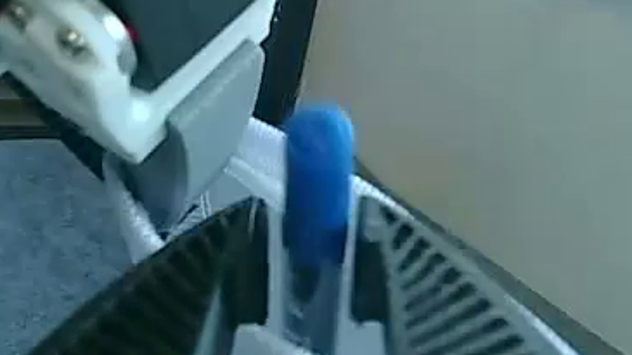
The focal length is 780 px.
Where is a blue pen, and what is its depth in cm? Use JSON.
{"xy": [319, 130], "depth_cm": 12.1}
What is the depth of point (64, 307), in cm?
41.1
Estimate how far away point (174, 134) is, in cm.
14.1
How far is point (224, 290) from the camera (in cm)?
10.8
